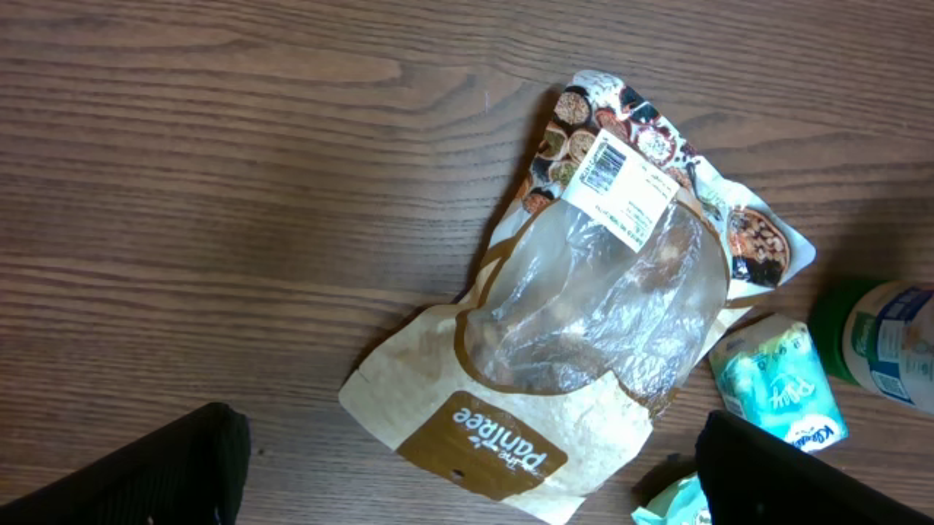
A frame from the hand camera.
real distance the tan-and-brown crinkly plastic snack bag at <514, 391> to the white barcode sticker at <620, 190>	107 mm.
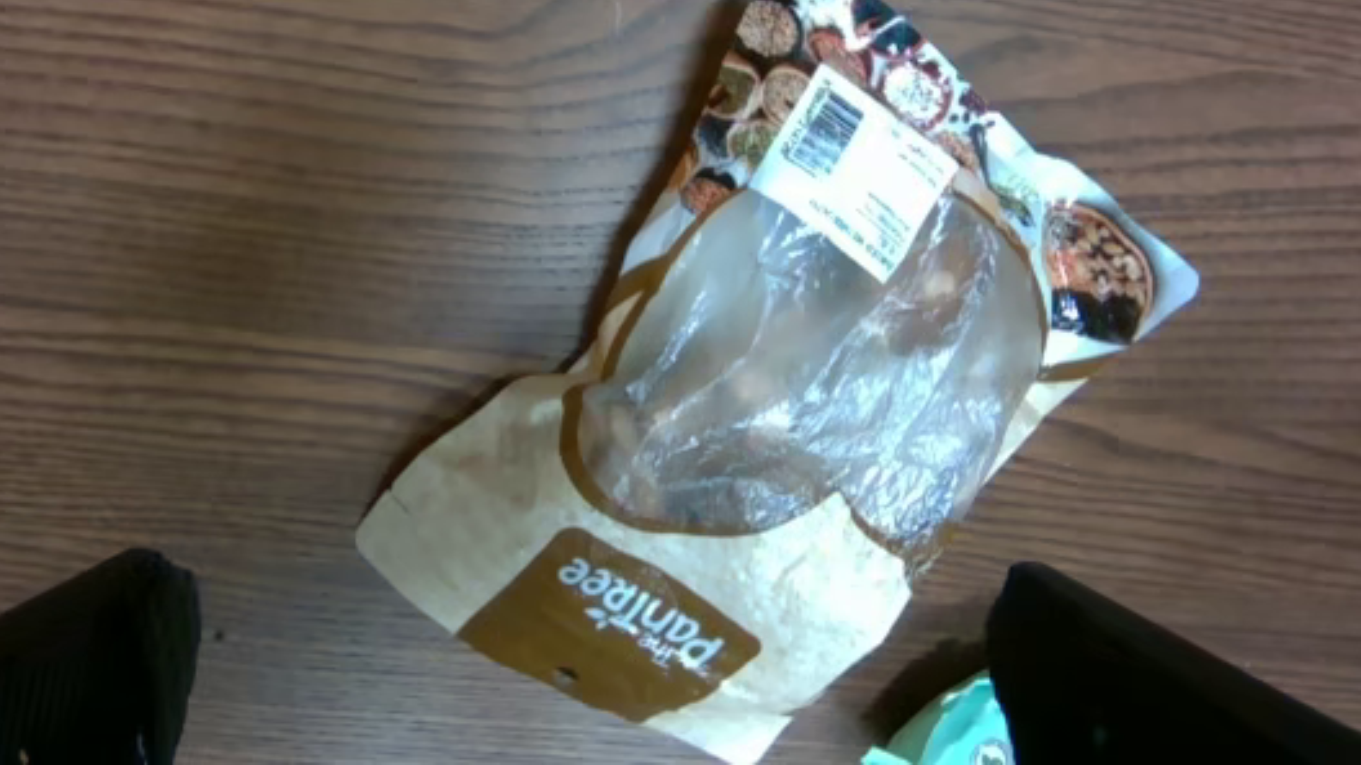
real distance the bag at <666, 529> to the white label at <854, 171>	106 mm.
